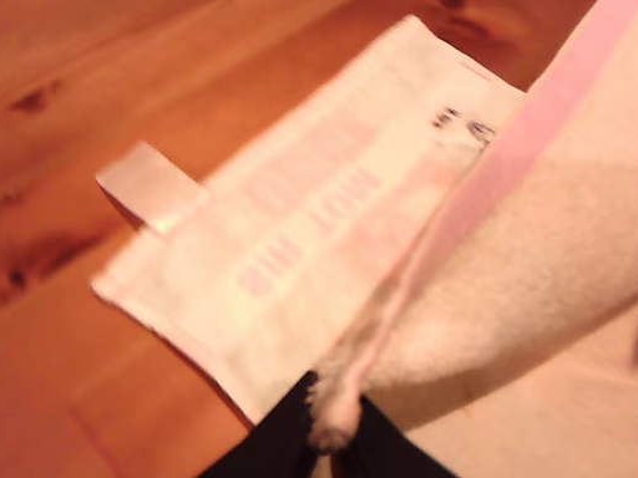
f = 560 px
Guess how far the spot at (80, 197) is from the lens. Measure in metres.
0.252 metres.
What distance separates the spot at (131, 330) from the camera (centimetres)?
22.2 centimetres.
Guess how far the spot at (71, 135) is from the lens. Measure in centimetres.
26.9 centimetres.
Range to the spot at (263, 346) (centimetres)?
22.2 centimetres.
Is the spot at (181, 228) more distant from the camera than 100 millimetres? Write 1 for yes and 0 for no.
1
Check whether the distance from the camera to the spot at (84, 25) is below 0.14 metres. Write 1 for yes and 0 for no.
0
